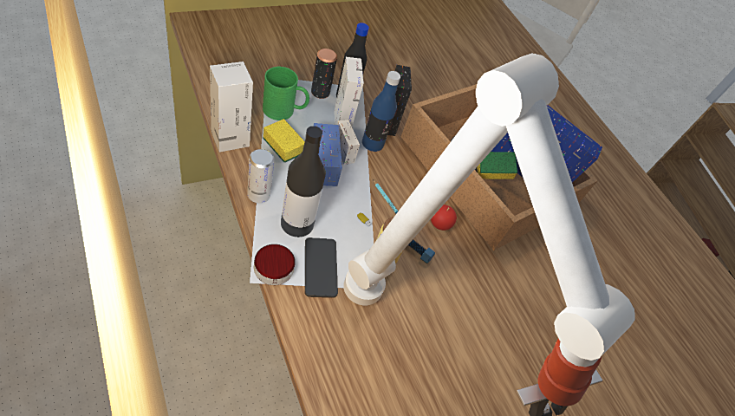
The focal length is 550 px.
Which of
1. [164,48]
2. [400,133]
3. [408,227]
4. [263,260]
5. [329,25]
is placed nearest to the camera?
[408,227]

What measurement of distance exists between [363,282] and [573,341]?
497 mm

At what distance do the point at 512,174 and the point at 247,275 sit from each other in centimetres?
112.5

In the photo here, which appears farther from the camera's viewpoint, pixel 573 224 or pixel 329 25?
pixel 329 25

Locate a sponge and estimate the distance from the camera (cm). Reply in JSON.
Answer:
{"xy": [498, 165], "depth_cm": 131.6}

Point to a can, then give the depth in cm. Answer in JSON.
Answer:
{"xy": [274, 264], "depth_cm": 113.6}

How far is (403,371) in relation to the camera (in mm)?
1095

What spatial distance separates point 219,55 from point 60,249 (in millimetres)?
985

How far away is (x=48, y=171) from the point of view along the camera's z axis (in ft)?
6.98

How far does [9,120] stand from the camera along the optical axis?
2.23 m

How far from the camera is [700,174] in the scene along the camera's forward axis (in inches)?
86.76

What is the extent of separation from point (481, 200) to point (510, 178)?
0.337 ft

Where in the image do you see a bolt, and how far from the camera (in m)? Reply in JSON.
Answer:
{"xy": [422, 251], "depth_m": 1.250}

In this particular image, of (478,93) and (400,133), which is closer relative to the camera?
(478,93)

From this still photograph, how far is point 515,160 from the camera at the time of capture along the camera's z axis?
132.3 centimetres

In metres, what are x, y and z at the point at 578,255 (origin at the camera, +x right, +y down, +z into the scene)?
(0.248, 0.056, 0.645)

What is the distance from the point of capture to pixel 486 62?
176.8 cm

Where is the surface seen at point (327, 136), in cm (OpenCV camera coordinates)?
(-9.8, -17.4, 133.2)

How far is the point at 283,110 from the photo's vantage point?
1.40m

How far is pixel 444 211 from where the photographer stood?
50.75 inches
